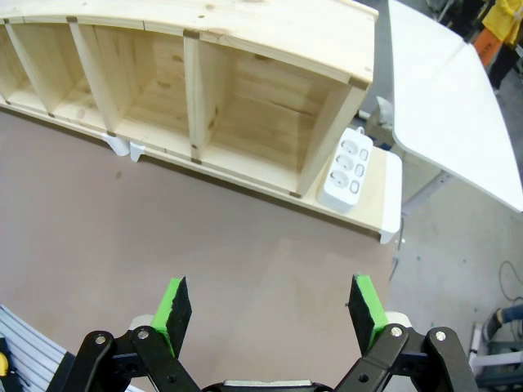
### Given the power strip at 348,167 and the white side table at 441,106, return the one farther from the camera.
the white side table

### Grasp planning: width of the power strip at 348,167? Answer in centimetres.
roughly 6.7 cm

### Not the pixel distance, the real one: how far is the white side table at 441,106 from the power strip at 348,167? Answer in centimetres.
roughly 63.1 cm

